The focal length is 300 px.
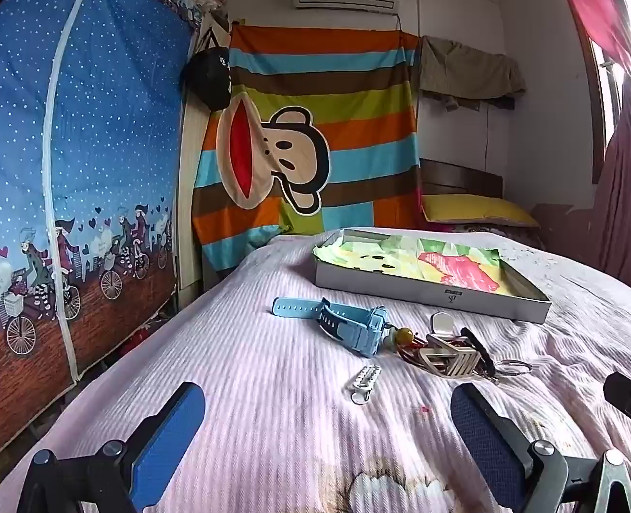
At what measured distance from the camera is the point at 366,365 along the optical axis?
227mm

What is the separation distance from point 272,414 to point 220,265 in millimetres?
1435

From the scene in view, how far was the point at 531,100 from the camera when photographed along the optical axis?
140.8cm

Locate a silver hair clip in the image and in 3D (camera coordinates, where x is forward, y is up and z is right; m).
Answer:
(364, 382), at (0.199, -0.090, 0.036)

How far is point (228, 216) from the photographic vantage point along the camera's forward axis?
1.466m

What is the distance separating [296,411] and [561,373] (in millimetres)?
257

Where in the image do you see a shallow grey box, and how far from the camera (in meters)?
(429, 298), 0.348 meters

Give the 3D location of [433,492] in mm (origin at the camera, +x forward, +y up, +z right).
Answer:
(110, -122, 63)

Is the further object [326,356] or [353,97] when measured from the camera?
[353,97]

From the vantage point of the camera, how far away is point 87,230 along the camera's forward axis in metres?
0.641

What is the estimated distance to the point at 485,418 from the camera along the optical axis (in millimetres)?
73

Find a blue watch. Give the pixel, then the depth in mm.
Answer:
[343,324], 257 mm

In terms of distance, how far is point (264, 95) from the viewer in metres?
1.623

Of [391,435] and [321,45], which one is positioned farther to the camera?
[321,45]

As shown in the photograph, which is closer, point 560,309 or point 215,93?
point 560,309

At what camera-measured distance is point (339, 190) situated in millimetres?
1696

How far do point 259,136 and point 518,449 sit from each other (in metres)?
1.703

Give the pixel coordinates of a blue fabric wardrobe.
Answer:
(59,182)

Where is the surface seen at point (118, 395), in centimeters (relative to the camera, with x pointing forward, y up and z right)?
(15.0, -8.7, -13.5)

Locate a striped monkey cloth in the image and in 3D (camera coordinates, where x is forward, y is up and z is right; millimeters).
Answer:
(309, 148), at (1702, 649, -40)

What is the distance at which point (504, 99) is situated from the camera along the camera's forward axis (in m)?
1.624

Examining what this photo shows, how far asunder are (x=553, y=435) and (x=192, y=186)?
162.3cm
